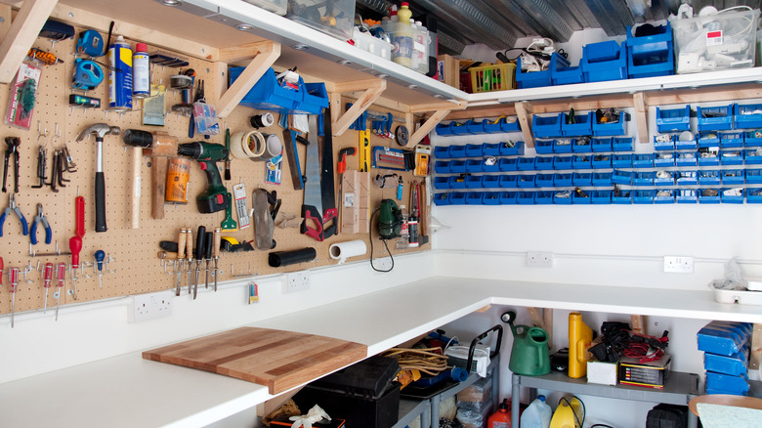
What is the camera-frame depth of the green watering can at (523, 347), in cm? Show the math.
Edge pixels: (513, 311), (523, 375)
Physical size across the line of sight ≈ 35.6 cm
Apparent size = √((523 - 513)² + (375 - 311)²) = 65 px
Focal length ≈ 570 px
Depth = focal length · physical size / apparent size = 570 · 35.6 / 65 = 312.2 cm
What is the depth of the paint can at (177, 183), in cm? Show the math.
Edge pixels: (179, 156), (175, 203)
Physical size across the line of sight ≈ 15.6 cm
Apparent size = √((179 - 175)² + (203 - 156)²) = 47 px
Depth = focal length · physical size / apparent size = 570 · 15.6 / 47 = 189.2 cm
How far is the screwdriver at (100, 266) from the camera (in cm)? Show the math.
Edge pixels: (99, 249), (99, 287)
Physical size across the line of sight ≈ 11.3 cm
Apparent size = 287 - 249 = 38 px
Depth = focal length · physical size / apparent size = 570 · 11.3 / 38 = 169.5 cm
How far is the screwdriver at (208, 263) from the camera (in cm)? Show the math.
Edge pixels: (209, 231), (206, 288)
Physical size across the line of sight ≈ 20.1 cm
Apparent size = √((209 - 206)² + (288 - 231)²) = 57 px
Depth = focal length · physical size / apparent size = 570 · 20.1 / 57 = 201.0 cm
